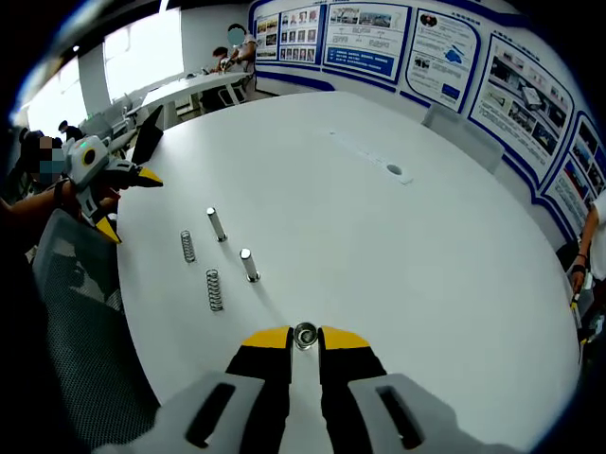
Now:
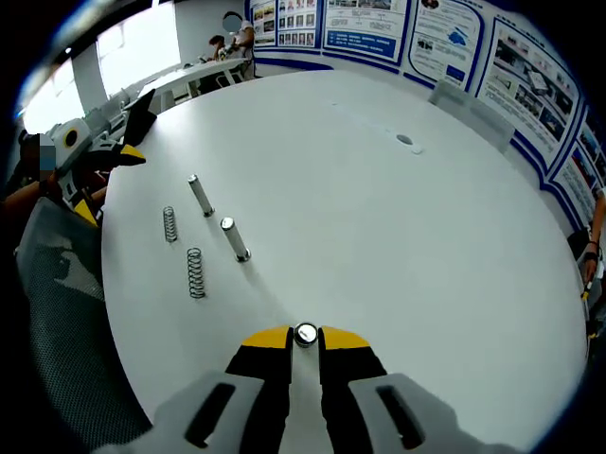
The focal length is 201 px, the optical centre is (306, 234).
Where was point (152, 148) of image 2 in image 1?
[162, 166]
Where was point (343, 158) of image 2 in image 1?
[338, 190]
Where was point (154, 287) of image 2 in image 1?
[175, 300]
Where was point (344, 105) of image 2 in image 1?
[341, 133]
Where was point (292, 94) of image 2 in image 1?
[293, 119]
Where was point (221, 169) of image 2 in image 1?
[230, 197]
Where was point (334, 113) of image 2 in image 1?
[332, 143]
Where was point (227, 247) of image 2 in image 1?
[241, 270]
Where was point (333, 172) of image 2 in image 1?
[329, 204]
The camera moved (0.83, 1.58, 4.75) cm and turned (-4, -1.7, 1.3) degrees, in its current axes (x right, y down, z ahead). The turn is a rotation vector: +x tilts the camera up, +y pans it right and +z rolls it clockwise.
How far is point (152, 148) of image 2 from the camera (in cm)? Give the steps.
Same point in image 1: (162, 166)
Lens distortion: too large to triangulate
Depth by eye ~ 33.5 cm
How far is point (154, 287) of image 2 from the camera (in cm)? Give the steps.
Same point in image 1: (175, 300)
Lens distortion: too large to triangulate
Depth by eye ~ 17.1 cm
